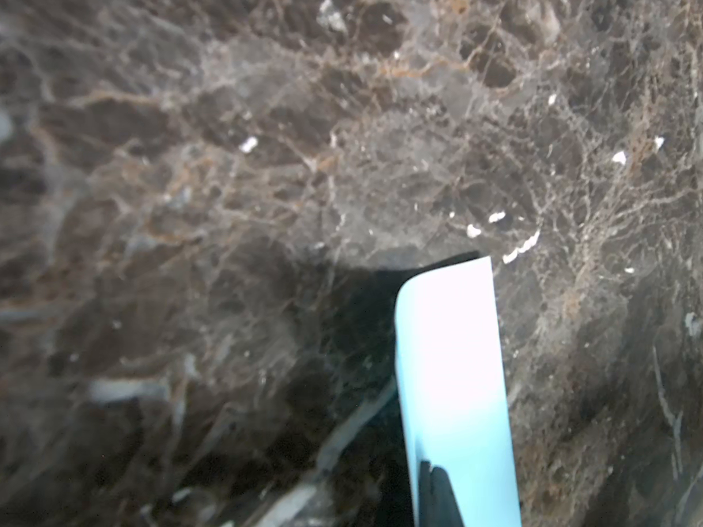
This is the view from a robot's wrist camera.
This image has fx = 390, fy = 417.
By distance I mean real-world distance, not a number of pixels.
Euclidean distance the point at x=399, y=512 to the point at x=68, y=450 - 5.9 cm
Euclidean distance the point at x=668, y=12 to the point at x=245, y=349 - 19.1 cm
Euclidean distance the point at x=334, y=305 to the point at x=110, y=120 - 4.9 cm
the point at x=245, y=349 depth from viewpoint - 8.1 cm
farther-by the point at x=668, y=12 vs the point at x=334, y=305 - 4.7 cm
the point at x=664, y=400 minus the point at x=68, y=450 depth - 7.6 cm
